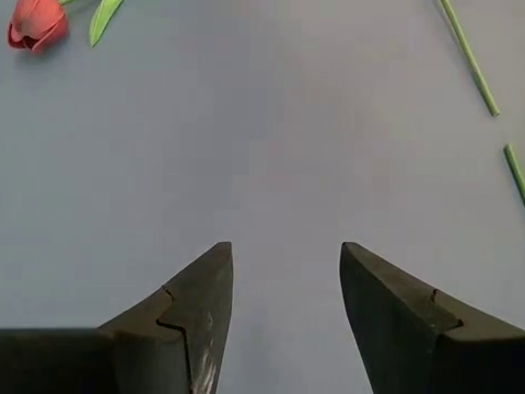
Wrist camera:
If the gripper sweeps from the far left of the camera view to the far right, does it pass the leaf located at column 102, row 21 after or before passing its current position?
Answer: before
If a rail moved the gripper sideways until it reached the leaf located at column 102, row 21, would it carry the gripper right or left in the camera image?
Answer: left
